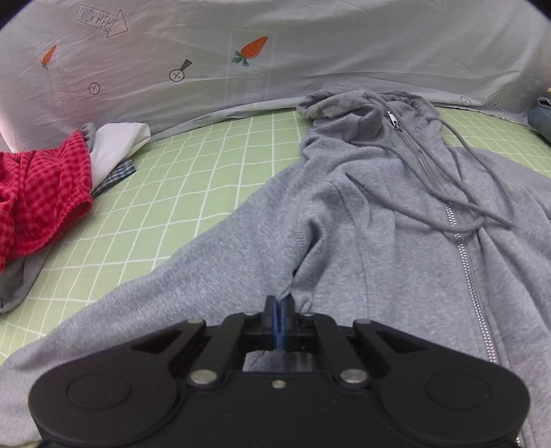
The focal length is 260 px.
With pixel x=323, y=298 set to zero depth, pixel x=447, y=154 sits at three inches.
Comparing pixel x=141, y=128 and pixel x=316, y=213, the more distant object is pixel x=141, y=128.
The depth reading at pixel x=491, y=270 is six inches.
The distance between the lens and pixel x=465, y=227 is six inches.
